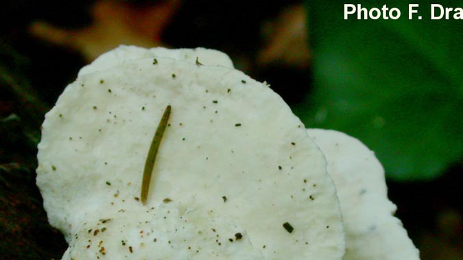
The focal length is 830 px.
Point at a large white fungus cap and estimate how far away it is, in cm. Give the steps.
Location: (193, 158)
Edges: (47, 113), (337, 204)
Size in pixels = √((337 - 47)² + (204 - 113)²) = 304 px
Actual size ≈ 5.4 cm
Distance = focal length × actual size / size in pixels = 830 × 5.4 / 304 = 14.7 cm
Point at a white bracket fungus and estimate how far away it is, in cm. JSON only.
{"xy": [221, 230], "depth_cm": 14.3}
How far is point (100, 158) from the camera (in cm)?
15.3
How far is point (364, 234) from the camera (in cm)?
16.0
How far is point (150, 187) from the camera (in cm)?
15.2
